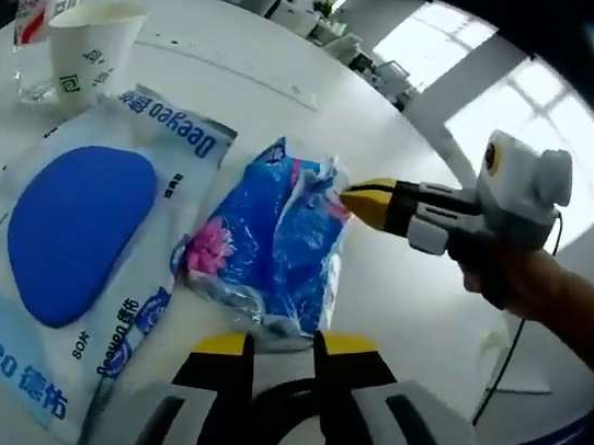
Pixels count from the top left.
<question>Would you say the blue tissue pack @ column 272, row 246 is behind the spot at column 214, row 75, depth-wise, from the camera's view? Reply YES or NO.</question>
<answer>NO.</answer>
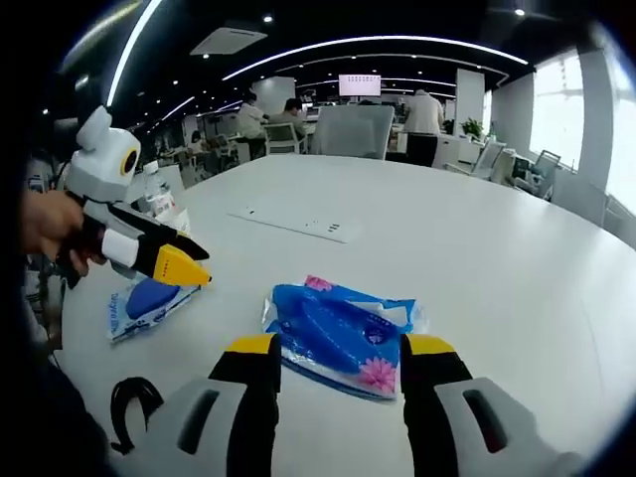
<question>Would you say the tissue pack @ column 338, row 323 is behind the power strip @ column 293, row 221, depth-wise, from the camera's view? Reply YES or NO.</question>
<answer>NO.</answer>
